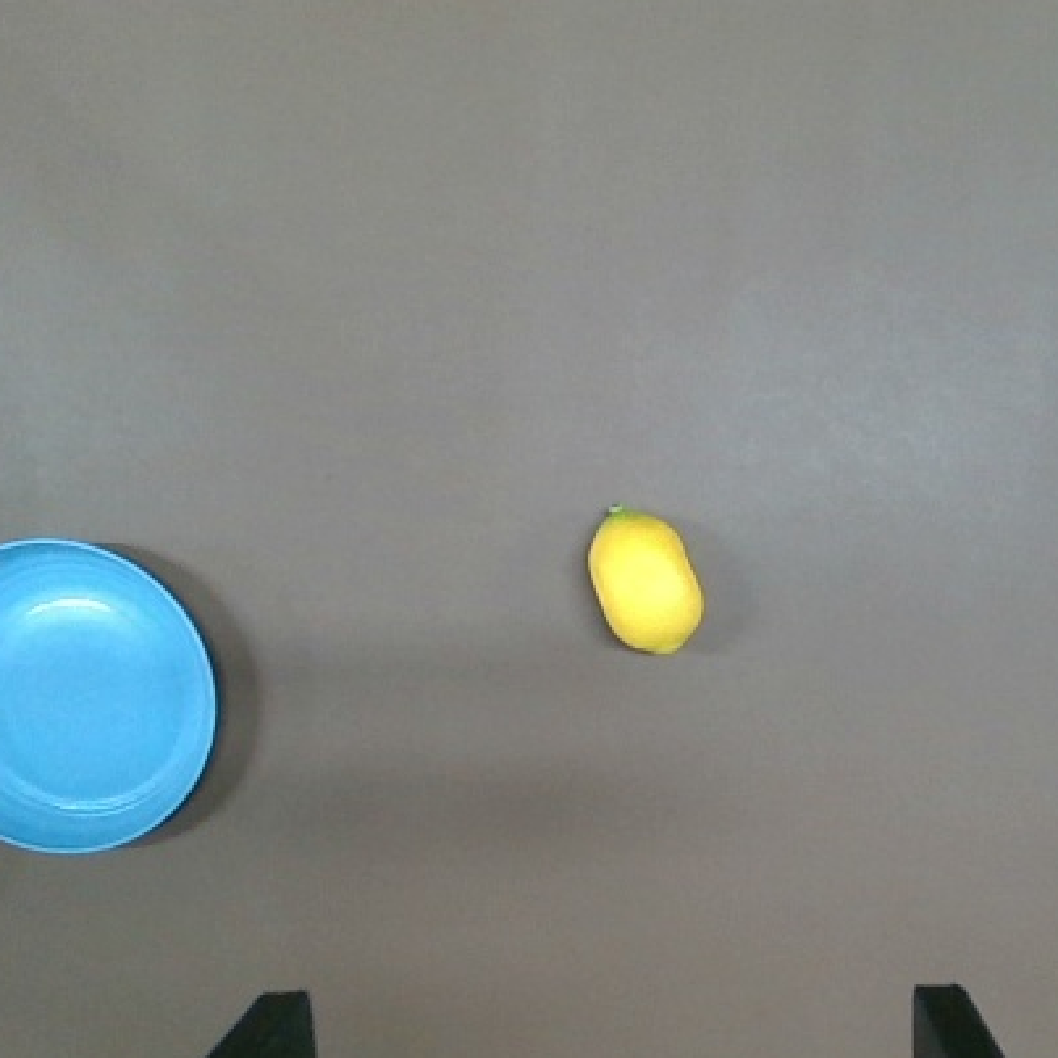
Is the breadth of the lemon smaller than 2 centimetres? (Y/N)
N
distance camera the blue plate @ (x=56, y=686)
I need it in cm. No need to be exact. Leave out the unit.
63
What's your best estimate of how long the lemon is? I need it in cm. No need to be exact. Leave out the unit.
9
